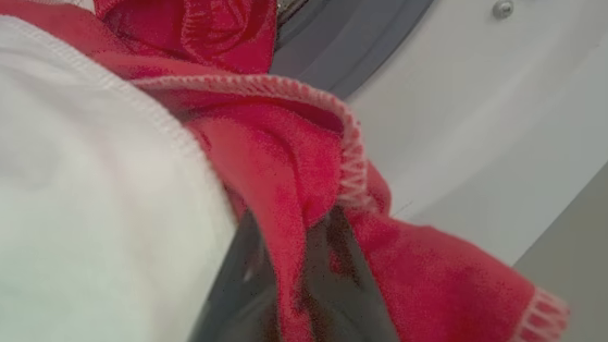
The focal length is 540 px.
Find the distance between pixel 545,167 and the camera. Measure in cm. 29cm
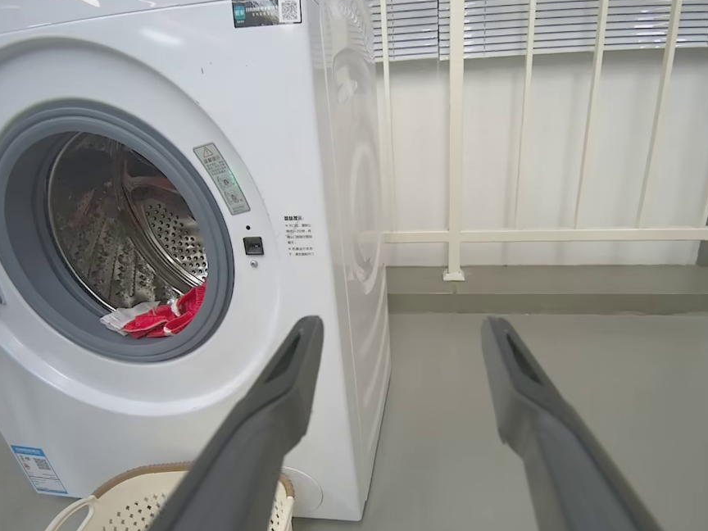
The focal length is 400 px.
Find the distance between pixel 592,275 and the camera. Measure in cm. 127cm
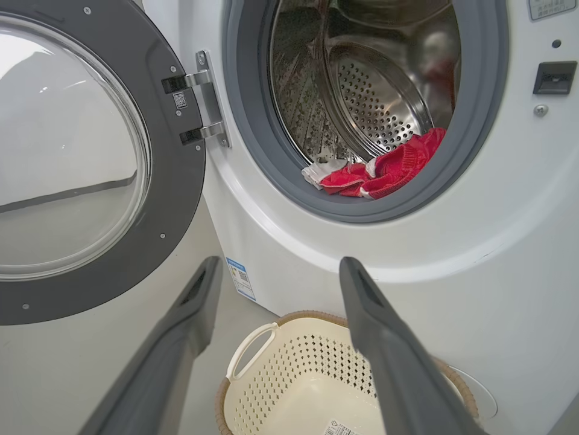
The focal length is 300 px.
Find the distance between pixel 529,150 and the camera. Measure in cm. 24cm
